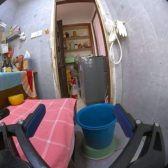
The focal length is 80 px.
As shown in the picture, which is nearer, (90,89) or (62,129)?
(62,129)

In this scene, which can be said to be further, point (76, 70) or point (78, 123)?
point (76, 70)

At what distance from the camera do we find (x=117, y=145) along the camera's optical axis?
0.527m

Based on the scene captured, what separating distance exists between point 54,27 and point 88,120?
112.4cm

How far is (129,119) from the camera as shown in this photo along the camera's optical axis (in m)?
0.070

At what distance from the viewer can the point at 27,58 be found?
0.663 metres

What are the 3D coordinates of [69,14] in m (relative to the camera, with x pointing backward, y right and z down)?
(-1.540, -0.354, -1.921)

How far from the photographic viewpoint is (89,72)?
1.290 metres

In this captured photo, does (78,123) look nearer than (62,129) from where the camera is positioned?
No

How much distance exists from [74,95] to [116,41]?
1.443 m

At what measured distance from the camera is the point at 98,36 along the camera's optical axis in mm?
1628

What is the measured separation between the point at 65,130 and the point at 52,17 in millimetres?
1227

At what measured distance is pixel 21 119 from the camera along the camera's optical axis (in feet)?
0.852

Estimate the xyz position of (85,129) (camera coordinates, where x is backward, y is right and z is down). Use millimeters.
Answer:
(-383, 11, 248)

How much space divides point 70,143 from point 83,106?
1245mm

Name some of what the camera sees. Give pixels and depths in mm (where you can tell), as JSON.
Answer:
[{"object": "grey washing machine", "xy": [94, 80], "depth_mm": 1326}, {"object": "grey tiled wall", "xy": [151, 77]}, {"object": "blue bucket", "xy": [96, 124], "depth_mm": 590}]

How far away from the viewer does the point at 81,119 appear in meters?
0.504

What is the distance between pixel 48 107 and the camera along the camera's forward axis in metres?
0.417
